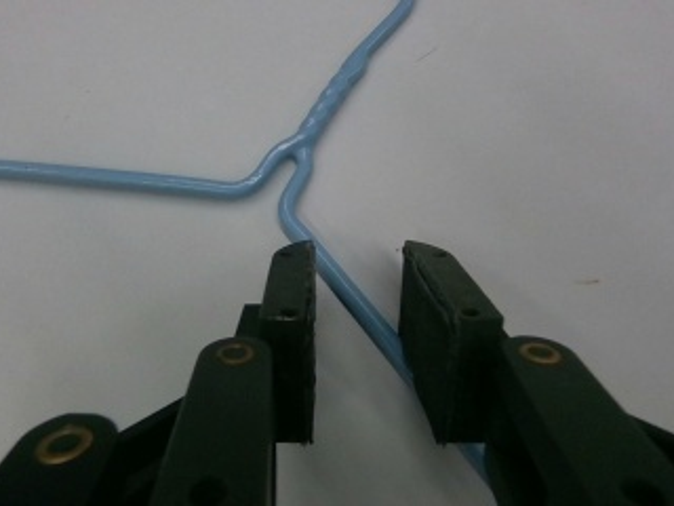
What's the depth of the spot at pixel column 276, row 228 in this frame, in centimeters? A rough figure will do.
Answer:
11
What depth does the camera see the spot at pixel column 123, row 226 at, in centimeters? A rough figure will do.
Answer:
11
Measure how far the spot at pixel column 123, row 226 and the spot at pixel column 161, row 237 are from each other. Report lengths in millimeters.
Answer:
11
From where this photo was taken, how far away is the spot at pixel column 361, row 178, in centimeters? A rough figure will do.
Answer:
12
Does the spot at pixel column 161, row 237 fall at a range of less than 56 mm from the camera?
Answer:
No
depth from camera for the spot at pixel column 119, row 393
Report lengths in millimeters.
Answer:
102
